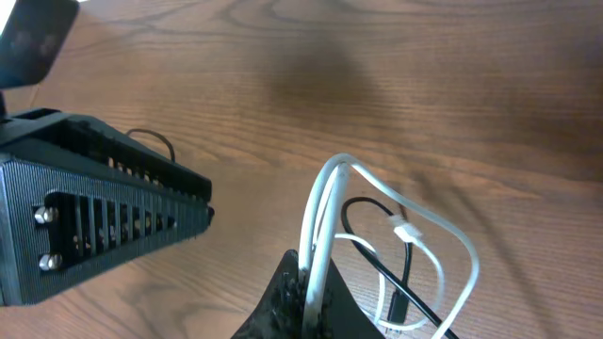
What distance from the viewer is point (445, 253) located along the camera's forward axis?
29.3cm

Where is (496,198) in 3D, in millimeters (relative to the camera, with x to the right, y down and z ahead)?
(187, 29, 288)

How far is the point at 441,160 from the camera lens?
316 millimetres

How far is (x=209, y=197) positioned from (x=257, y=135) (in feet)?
0.825

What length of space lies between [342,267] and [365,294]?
0.113 ft

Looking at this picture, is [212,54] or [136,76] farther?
[136,76]

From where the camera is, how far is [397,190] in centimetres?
32.6

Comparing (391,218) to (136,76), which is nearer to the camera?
(391,218)

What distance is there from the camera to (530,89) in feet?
0.979

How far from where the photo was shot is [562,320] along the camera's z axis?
248 millimetres

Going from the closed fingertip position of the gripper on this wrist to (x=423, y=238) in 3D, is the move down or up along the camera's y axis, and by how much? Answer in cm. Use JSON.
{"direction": "down", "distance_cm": 3.6}

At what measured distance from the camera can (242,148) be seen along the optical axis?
1.388ft

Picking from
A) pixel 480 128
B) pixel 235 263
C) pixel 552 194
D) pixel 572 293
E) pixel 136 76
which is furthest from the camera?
pixel 136 76

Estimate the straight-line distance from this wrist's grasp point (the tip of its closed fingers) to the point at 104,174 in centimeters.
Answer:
9.0

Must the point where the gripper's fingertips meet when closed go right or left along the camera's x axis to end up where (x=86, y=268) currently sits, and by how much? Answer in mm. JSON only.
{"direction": "left", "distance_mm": 89}

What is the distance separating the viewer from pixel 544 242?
0.265 m

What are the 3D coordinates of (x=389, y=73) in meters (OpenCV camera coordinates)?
(0.108, -0.112, 0.363)

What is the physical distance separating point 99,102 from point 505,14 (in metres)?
0.670

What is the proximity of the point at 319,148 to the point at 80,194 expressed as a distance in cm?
28.3

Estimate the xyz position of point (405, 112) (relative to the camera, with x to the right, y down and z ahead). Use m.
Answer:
(0.120, -0.063, 0.344)

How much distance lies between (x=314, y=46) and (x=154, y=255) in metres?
0.374

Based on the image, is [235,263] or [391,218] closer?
[391,218]

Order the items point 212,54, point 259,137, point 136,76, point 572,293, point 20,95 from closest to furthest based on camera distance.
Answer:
point 572,293 → point 259,137 → point 212,54 → point 136,76 → point 20,95

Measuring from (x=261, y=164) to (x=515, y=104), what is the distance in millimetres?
290

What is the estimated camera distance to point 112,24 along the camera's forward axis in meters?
0.648

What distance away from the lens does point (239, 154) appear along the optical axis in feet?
1.383

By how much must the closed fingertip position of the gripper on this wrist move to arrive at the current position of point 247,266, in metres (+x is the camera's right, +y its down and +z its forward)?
(-0.063, 0.086, 0.280)
